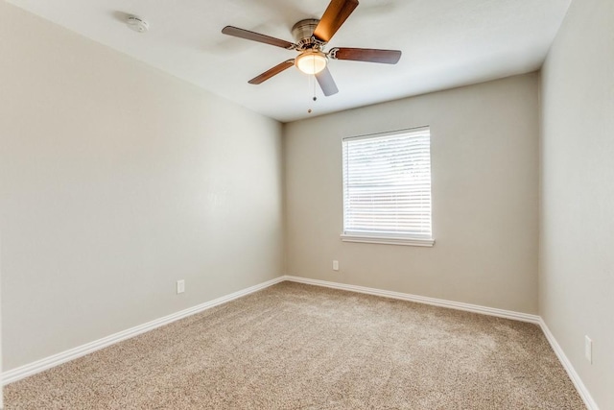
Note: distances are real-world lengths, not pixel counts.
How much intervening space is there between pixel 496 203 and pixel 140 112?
11.4 ft

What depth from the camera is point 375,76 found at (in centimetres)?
300

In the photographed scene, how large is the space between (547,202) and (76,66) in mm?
3907

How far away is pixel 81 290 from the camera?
2344 millimetres

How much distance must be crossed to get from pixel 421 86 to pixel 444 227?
1515mm

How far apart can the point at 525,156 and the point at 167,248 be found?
11.5 ft

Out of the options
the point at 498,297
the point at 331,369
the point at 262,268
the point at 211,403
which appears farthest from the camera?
the point at 262,268

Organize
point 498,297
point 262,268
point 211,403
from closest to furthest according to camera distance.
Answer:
point 211,403 < point 498,297 < point 262,268

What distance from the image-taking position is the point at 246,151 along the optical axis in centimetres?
389

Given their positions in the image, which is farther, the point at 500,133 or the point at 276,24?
the point at 500,133

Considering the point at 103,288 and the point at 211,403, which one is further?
the point at 103,288

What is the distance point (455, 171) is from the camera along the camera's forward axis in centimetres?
329

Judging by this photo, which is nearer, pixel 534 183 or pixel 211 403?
pixel 211 403

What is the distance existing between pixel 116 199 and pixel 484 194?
11.2 feet

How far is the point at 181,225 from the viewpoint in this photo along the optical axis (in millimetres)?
3094

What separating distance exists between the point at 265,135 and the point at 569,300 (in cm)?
353

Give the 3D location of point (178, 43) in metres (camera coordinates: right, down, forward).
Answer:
(-1.01, -1.27, 2.43)

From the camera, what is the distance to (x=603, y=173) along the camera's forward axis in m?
1.58

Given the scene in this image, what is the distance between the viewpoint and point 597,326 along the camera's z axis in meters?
1.65

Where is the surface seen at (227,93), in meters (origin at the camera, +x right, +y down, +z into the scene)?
(-0.88, -1.23, 3.43)

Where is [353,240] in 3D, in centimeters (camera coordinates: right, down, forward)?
(59, 45, 395)

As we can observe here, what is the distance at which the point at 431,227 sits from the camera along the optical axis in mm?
3447

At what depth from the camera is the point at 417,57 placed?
8.71 feet
